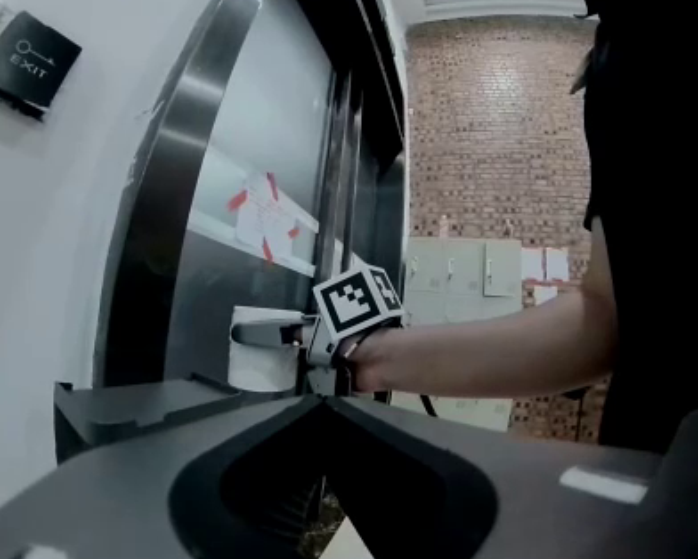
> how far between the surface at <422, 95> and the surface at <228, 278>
Looks like 3.241 meters.
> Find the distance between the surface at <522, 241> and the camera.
Depth: 2.257 meters.
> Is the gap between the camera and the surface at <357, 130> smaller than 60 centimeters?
No
